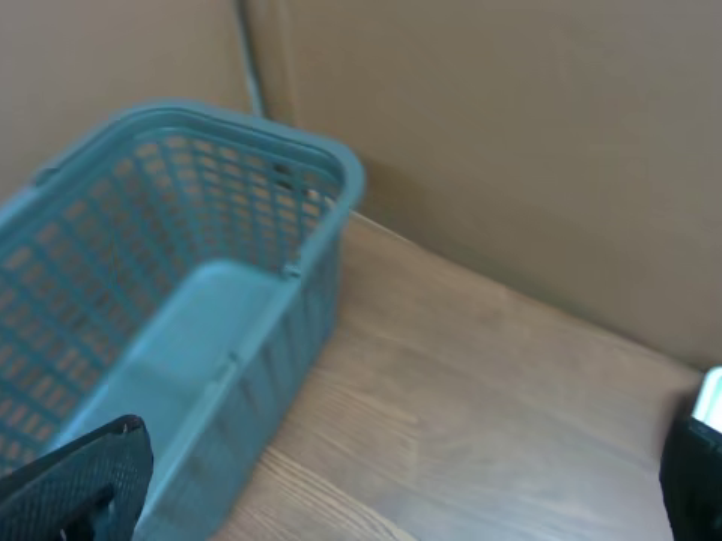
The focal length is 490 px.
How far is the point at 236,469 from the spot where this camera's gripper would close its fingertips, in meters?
0.461

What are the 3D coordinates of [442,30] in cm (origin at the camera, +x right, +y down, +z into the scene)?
(9.5, -27.6, 55.4)

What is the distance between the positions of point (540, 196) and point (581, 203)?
5.2 cm

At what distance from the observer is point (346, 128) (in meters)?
0.752

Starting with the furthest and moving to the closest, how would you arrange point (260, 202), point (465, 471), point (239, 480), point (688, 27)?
point (260, 202) → point (465, 471) → point (239, 480) → point (688, 27)

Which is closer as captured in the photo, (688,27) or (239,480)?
(688,27)

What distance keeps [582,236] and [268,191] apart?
1.336 feet

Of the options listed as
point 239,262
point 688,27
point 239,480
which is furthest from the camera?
point 239,262

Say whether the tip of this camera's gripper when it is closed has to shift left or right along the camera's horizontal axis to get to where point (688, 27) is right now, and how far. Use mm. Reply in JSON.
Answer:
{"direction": "right", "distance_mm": 283}

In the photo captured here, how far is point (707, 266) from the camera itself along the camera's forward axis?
1.794 feet

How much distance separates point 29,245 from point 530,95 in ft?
1.785

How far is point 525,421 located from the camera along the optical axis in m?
0.613

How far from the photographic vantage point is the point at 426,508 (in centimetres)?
55.5

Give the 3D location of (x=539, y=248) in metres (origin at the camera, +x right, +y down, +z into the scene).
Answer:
(0.256, -0.031, 0.682)

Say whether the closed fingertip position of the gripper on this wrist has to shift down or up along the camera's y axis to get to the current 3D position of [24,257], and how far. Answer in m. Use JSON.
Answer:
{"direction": "up", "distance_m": 0.046}

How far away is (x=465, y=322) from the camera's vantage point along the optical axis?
0.710 meters

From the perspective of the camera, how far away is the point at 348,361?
676mm

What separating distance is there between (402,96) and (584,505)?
557mm

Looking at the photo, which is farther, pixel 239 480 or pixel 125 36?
pixel 125 36

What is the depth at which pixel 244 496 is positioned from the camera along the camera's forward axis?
573mm

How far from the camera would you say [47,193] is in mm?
501

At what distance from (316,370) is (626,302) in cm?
43.9

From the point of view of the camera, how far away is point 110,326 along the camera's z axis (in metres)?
0.620

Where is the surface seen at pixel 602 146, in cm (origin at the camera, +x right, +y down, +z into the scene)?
(27.1, -13.9, 52.7)

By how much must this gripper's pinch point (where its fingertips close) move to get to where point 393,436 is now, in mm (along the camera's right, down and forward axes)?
(35, 174, 514)

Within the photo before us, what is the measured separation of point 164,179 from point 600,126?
20.51 inches

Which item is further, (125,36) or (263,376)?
(125,36)
